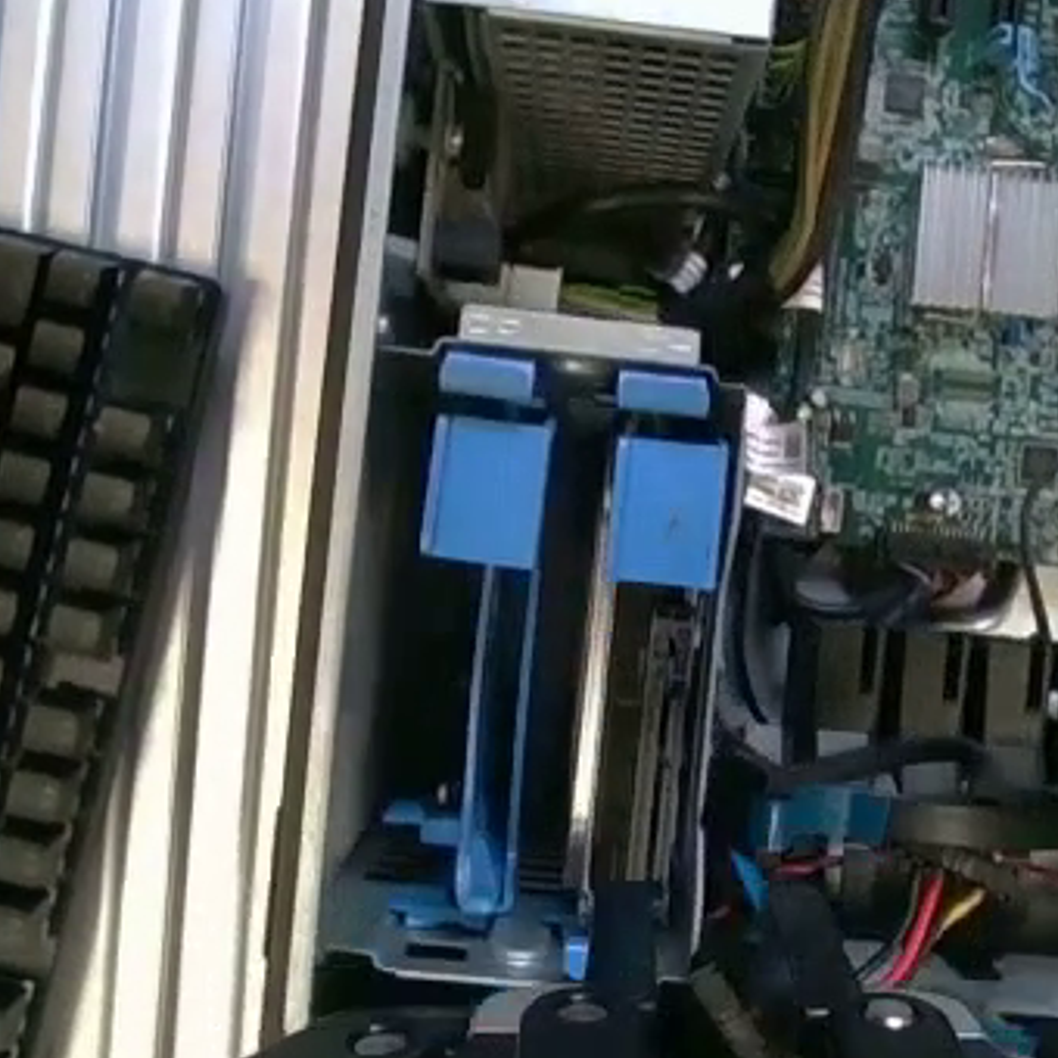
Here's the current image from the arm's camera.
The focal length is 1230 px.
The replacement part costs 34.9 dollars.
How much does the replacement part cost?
The replacement part costs 34.9 dollars.
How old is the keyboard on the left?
Can't tell from the photo.
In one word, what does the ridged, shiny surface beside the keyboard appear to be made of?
Metal
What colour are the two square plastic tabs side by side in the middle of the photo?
The two square plastic tabs are blue.
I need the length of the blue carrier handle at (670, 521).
about 3.9 centimeters
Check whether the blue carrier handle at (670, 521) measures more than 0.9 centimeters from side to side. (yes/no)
yes
